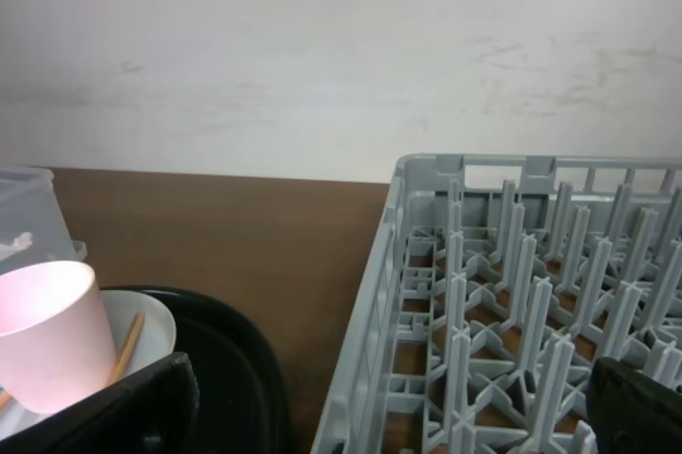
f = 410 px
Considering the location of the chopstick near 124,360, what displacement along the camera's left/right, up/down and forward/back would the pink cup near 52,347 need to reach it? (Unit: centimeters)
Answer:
1.3 cm right, 2.5 cm down, 5.1 cm forward.
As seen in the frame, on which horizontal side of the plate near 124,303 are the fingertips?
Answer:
Right.
